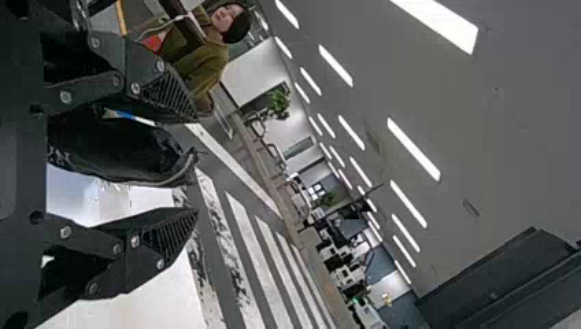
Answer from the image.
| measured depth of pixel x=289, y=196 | 7.99 m |
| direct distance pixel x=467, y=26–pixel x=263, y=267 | 3.19 m |
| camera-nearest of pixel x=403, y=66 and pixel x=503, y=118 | Pixel x=503, y=118 |
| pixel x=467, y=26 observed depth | 2.25 m |
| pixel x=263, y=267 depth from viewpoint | 3.63 m |
